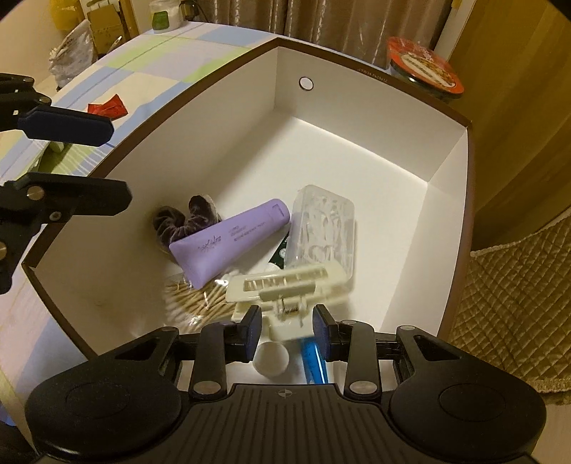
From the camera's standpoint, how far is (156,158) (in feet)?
0.643

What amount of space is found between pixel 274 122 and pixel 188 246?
0.704 ft

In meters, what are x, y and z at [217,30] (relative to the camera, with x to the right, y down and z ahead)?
(-0.164, -0.532, 0.482)

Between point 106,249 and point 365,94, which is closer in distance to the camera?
point 106,249

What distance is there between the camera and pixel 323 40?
3.750ft

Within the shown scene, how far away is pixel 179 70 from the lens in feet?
1.290

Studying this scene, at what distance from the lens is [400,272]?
255 mm

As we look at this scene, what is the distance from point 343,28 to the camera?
1.037m

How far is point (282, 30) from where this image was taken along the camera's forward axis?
1.161 m

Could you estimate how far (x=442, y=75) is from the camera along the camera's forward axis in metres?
0.298

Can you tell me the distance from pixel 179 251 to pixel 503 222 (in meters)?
0.825

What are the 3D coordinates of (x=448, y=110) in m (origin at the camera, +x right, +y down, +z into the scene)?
(0.175, -0.146, 0.219)

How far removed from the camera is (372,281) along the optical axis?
24.9cm

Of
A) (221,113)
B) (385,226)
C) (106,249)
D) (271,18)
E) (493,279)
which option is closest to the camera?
(106,249)

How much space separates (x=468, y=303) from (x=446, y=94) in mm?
545

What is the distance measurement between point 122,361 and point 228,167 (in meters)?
0.265

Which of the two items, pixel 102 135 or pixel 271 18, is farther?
pixel 271 18
